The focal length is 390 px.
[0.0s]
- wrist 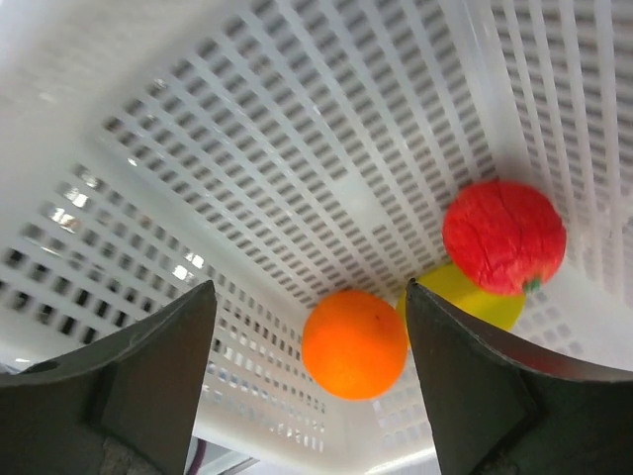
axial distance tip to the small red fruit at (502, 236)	5.7 cm
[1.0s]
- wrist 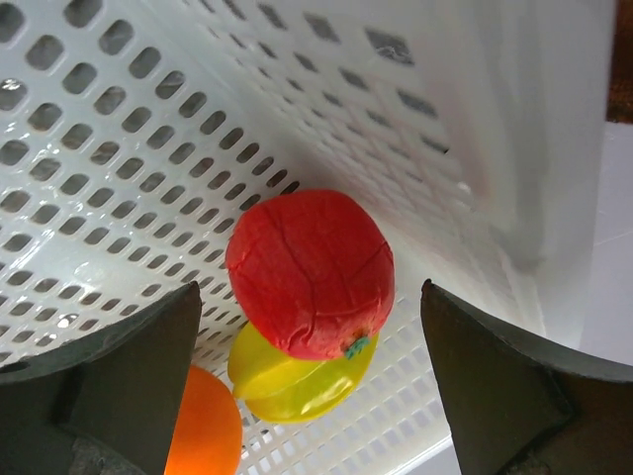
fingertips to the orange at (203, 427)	8.7 cm
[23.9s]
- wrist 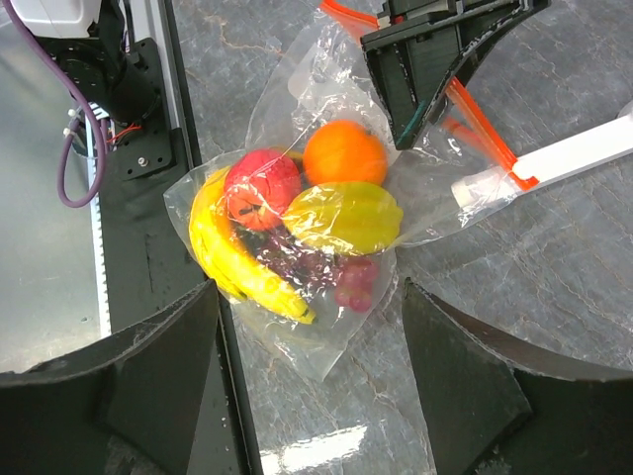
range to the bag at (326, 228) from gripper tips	15.3 cm
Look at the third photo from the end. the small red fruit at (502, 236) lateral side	right
